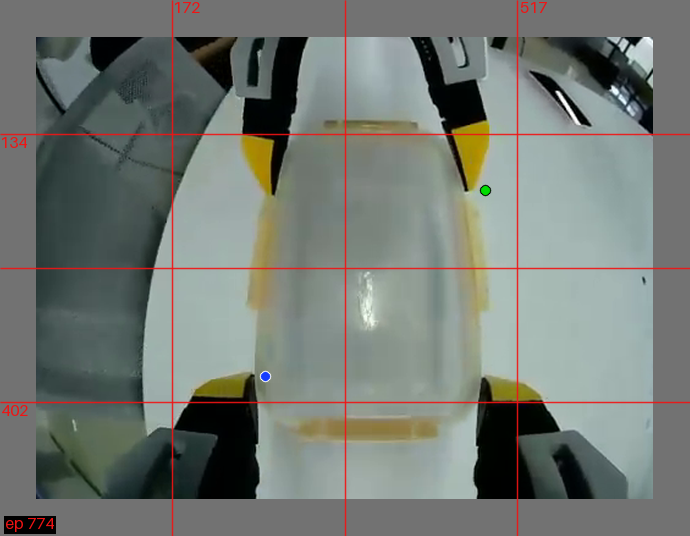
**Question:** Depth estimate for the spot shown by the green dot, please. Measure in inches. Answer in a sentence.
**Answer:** Measured from the camera, the spot shown by the green dot is 8.2 in away.

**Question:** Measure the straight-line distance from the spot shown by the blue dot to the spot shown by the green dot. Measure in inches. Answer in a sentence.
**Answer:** Going straight from the spot shown by the blue dot to the spot shown by the green dot covers 9.3 in.

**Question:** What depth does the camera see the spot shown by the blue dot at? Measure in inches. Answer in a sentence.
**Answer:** The image puts the spot shown by the blue dot at a depth of 5.8 in.

